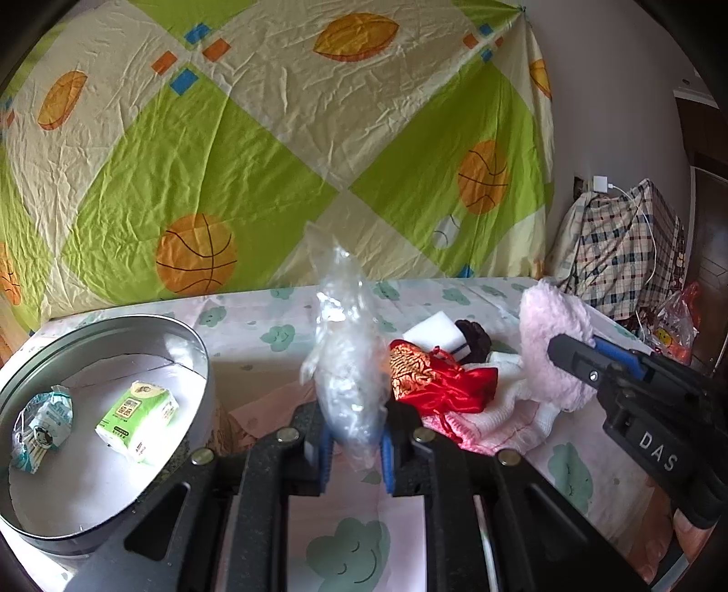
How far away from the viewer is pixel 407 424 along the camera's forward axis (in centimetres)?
8.5

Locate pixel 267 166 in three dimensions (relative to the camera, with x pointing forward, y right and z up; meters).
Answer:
(0.361, -0.132, 0.217)

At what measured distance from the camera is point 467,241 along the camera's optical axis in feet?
1.743

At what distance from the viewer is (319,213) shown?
431 mm

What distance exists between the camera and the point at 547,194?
49.9 cm

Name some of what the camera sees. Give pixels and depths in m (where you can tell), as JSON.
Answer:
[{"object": "white sponge block", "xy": [436, 334], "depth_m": 0.256}, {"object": "crumpled clear plastic bag", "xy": [344, 373]}, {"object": "white paper liner", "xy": [185, 387], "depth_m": 0.230}, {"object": "teal-and-white wrapped packet", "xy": [41, 428]}, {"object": "green-and-white tissue pack", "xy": [136, 421], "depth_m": 0.148}, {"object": "red-and-gold brocade drawstring pouch", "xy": [427, 378], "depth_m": 0.199}]

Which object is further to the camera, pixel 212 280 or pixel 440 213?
pixel 440 213

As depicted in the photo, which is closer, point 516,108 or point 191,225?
point 191,225

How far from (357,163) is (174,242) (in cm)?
32.3

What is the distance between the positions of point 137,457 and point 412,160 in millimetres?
544

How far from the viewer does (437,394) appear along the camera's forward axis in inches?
7.30

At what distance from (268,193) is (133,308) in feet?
1.056

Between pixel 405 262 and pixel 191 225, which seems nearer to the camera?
pixel 191 225

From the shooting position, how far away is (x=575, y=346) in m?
0.115

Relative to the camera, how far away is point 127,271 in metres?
0.357

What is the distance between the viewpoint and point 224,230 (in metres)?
0.388

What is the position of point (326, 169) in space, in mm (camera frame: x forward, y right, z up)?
(392, -45, 221)

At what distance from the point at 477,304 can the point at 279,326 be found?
320 mm
